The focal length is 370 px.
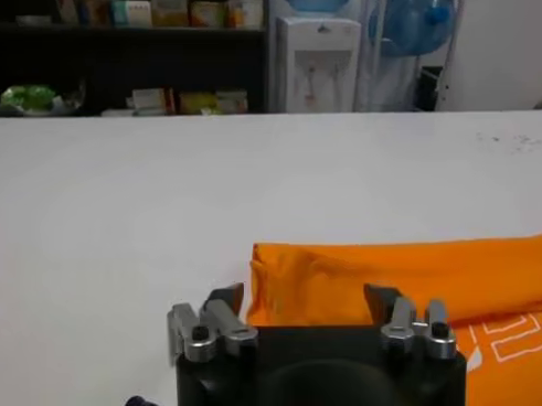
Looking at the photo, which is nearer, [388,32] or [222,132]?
[222,132]

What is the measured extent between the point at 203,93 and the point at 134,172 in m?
1.37

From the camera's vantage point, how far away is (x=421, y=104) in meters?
1.85

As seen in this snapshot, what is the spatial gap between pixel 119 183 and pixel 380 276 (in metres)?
0.32

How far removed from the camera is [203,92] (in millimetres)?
1776

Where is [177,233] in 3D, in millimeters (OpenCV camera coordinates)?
(-91, 30, 358)

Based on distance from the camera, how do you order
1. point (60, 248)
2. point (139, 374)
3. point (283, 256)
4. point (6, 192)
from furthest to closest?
1. point (6, 192)
2. point (60, 248)
3. point (283, 256)
4. point (139, 374)

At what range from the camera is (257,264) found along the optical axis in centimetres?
27.9

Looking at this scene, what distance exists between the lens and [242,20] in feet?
4.77

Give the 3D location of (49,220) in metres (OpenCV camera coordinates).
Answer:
(-0.225, 0.018, 0.379)

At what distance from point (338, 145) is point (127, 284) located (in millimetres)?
369

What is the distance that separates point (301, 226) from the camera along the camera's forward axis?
0.37 metres

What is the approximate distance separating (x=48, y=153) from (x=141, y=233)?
262 mm

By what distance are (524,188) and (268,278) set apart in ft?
1.20

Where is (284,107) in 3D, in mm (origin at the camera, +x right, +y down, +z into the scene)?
(59, -408, 1567)

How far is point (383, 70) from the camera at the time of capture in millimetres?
1862

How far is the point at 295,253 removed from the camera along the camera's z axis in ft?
0.92

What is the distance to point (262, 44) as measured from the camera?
1671 millimetres

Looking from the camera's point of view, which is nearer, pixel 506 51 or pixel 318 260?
pixel 318 260

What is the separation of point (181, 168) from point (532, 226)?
0.41 meters

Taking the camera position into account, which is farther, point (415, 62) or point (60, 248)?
point (415, 62)

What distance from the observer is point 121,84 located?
173.2 cm

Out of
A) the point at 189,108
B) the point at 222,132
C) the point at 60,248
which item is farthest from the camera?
the point at 189,108
